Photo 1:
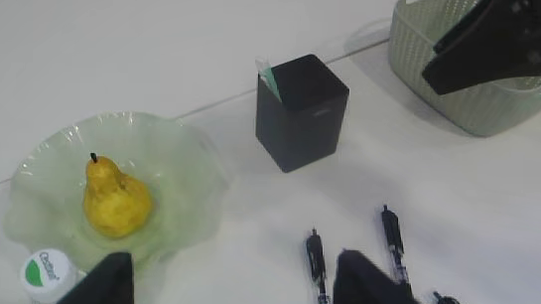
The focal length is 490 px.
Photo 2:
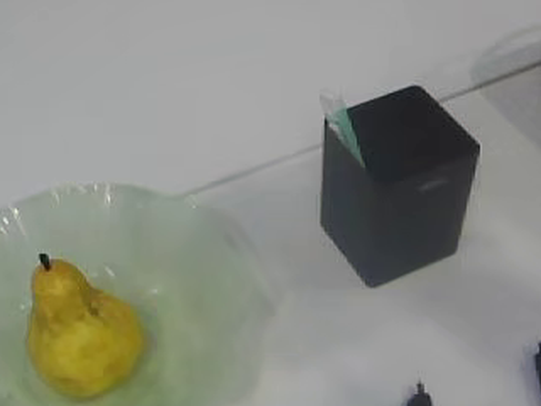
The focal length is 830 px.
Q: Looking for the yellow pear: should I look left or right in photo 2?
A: Left.
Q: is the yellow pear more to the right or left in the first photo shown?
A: Left.
